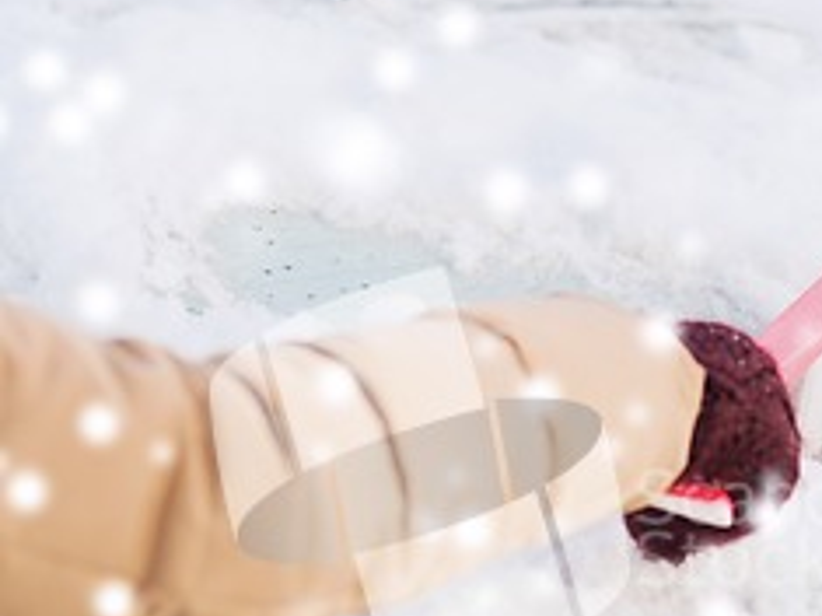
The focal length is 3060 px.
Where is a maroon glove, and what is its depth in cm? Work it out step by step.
Position in the image: (729, 446)
Opposite edges: (676, 565), (757, 344)
Apparent size = √((757 - 676)² + (565 - 344)²) = 235 px
Actual size ≈ 10.7 cm
Distance = focal length · actual size / apparent size = 3060 · 10.7 / 235 = 139.3 cm
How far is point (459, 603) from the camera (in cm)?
141.0
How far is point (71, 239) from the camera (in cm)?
156.1
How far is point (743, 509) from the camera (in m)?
1.411
